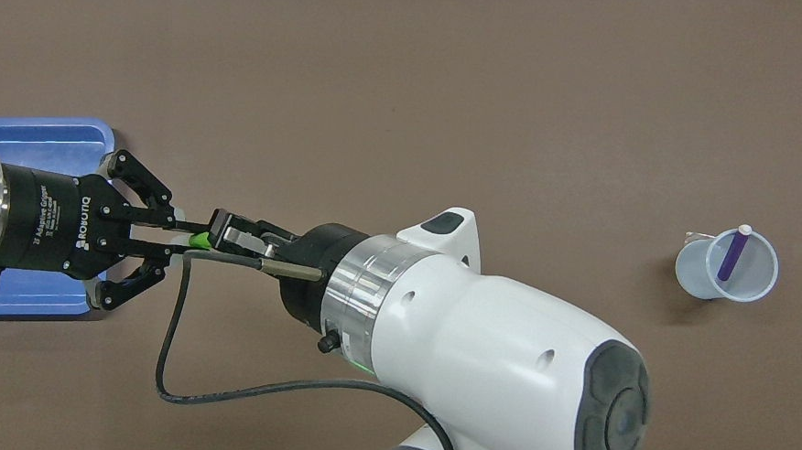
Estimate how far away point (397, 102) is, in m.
0.91
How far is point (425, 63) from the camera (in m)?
0.92
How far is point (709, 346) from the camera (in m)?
0.86
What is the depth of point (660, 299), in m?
0.88
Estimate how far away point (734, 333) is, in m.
0.86
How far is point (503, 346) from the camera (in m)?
0.30
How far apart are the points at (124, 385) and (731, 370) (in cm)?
82.4
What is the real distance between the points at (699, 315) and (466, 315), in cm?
67.0
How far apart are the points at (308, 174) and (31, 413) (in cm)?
48.7
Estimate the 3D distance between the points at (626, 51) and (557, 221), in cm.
27.9
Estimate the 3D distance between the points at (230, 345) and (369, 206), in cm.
27.0
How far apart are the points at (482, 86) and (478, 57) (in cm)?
4.6
